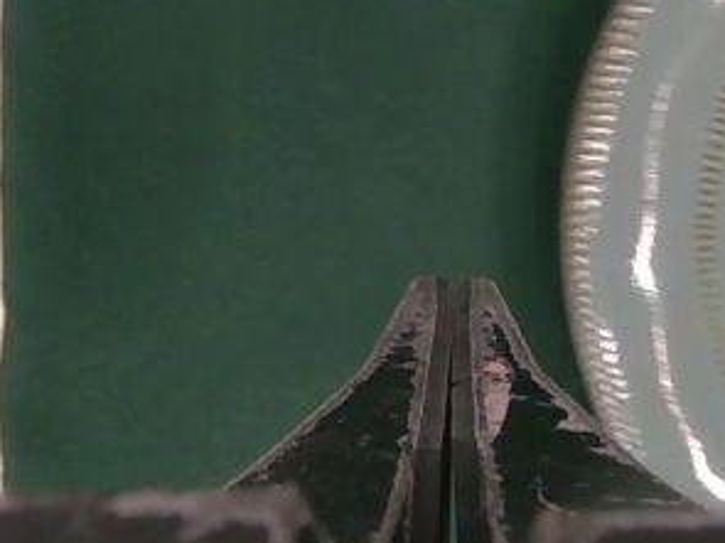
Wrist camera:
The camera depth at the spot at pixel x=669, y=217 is 20.9 cm.
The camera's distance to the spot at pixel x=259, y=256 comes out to 23.3 cm.
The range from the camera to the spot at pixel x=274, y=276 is 23.3 cm.
